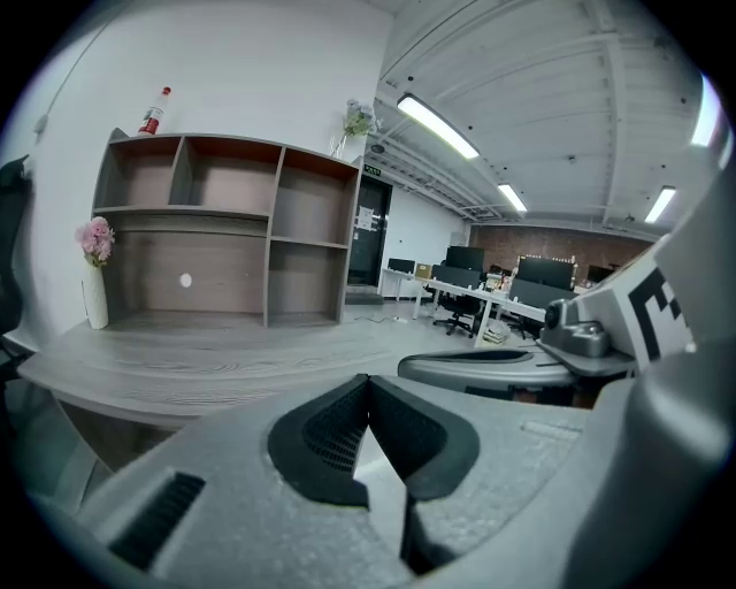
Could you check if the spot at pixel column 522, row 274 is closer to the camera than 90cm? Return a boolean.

false

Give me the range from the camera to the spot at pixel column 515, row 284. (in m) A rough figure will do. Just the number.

1.61

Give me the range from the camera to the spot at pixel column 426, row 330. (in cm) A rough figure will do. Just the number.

256

